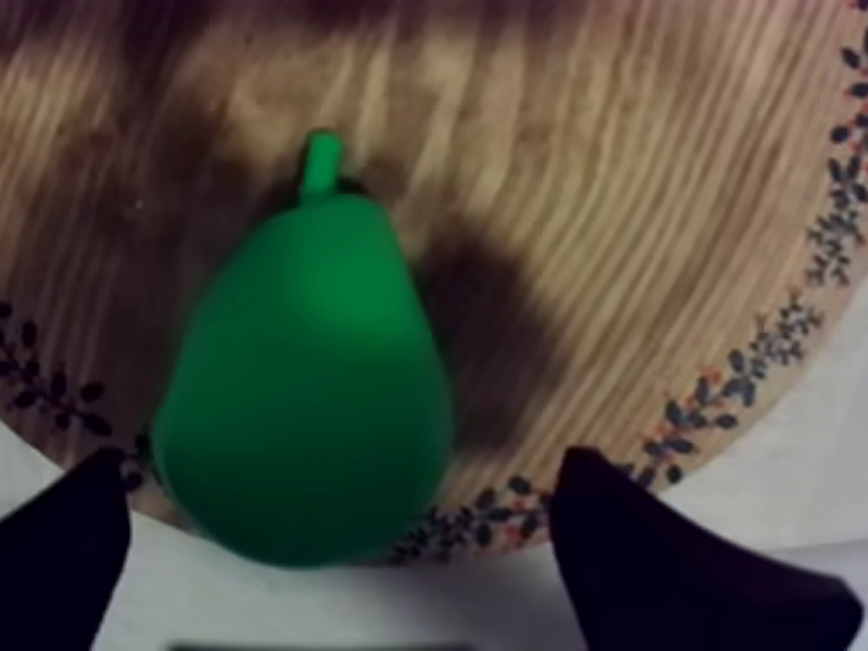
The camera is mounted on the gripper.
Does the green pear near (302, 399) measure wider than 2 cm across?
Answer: yes
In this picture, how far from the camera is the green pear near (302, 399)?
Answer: 120 mm
